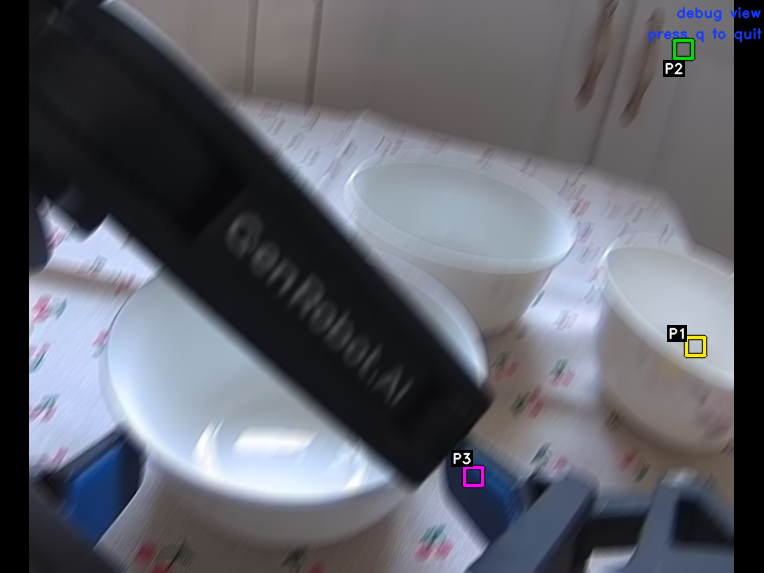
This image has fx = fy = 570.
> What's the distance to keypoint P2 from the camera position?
About 0.598 meters.
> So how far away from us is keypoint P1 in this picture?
Estimated at 0.263 meters.
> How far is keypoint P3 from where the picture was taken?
Close to 0.118 meters.
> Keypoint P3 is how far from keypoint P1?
Straight line: 0.202 meters.
